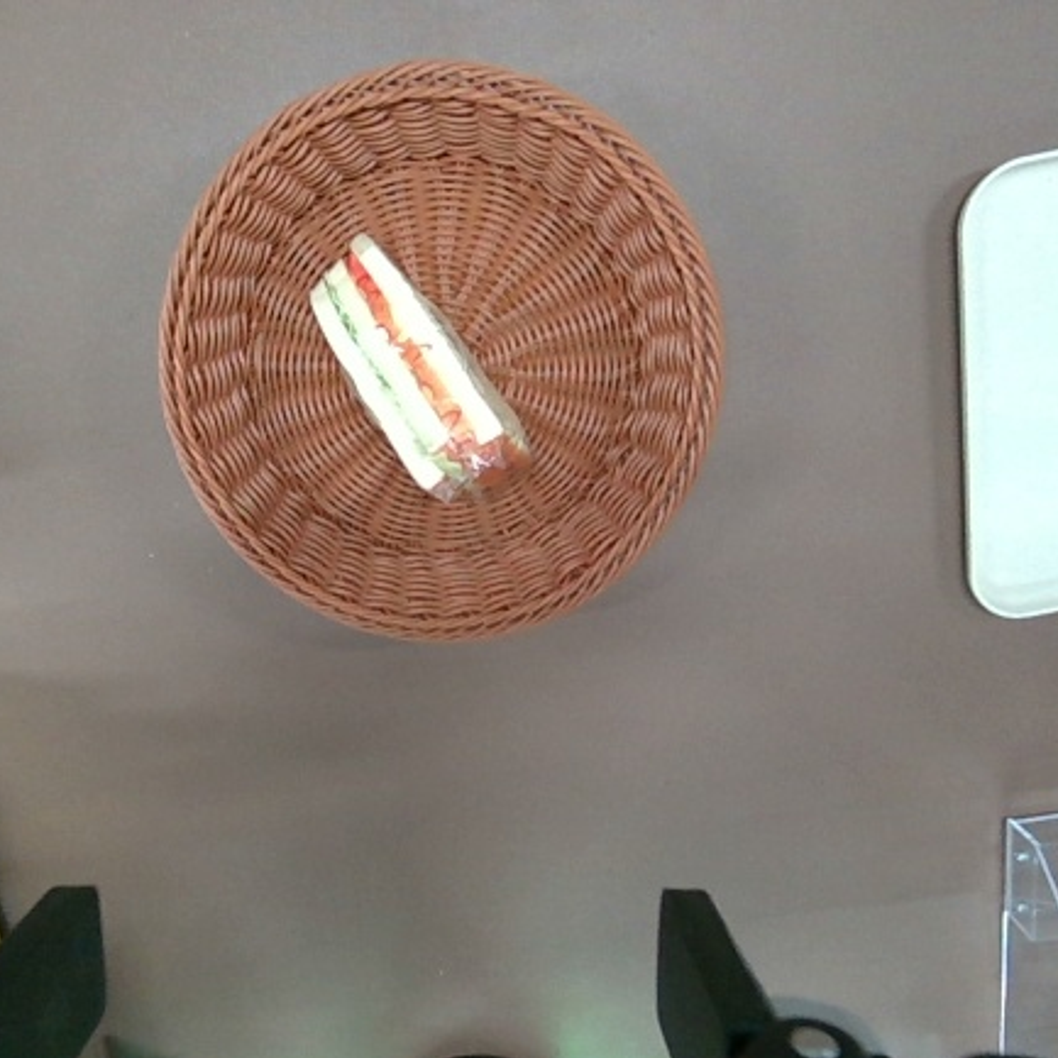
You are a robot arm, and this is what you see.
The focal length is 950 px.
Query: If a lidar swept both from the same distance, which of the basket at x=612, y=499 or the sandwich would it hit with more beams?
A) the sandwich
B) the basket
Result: B)
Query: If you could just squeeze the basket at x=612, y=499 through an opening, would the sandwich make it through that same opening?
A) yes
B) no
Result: A)
